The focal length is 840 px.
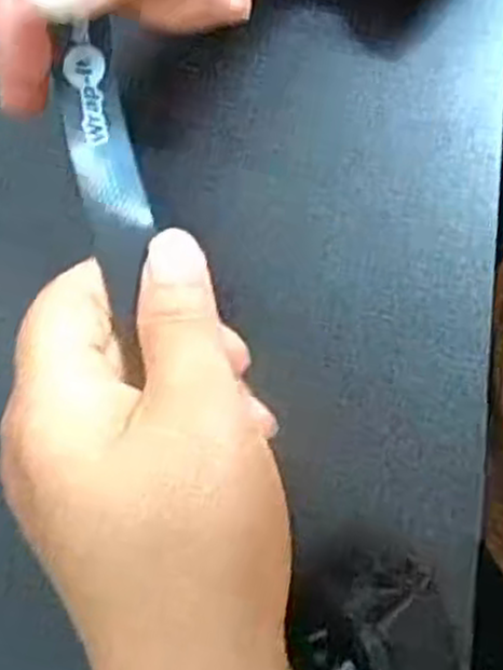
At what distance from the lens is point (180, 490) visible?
0.210 metres

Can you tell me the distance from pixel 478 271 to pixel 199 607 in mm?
188

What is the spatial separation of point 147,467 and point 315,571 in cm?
8.2

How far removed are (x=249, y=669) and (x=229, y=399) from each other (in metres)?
0.061

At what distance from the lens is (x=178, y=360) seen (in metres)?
0.225

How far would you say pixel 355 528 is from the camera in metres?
0.286

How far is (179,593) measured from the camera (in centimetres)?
20.5

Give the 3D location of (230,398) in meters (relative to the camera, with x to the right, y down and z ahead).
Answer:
(-0.005, 0.015, 0.224)

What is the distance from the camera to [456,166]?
33.5 cm

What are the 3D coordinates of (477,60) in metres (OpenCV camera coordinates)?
(0.091, -0.110, 0.322)

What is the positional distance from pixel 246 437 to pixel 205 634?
4.5cm

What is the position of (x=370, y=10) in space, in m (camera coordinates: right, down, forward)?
(0.047, -0.127, 0.311)

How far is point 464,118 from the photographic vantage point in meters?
0.330

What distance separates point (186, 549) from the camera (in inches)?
8.14

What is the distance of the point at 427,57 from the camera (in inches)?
12.65

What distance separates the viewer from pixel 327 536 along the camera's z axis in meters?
0.282
